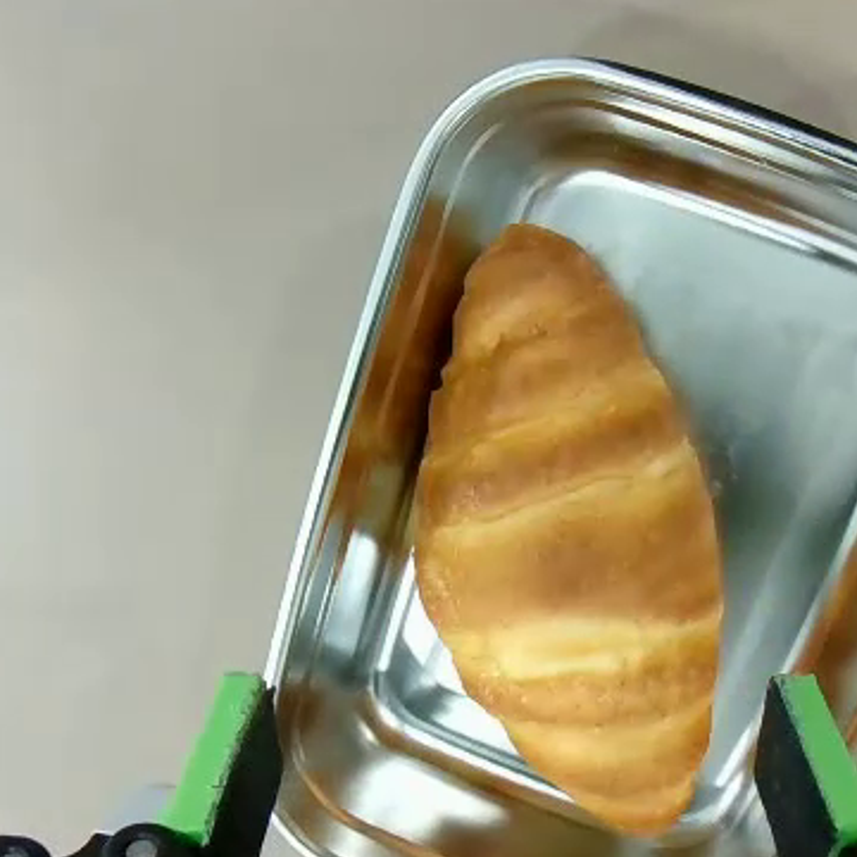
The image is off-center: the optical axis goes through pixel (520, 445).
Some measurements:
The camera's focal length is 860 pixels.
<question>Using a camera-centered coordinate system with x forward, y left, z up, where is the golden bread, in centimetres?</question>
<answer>17.0, -0.9, -1.6</answer>
